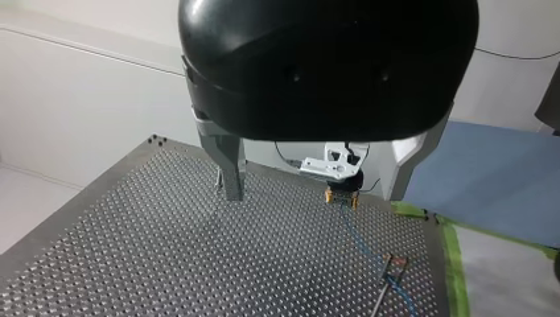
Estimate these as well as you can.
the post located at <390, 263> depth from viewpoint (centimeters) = 84
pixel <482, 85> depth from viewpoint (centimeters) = 148
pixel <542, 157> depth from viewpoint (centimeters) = 127
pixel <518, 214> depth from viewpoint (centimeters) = 112
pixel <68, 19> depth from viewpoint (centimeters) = 175
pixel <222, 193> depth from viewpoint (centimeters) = 96
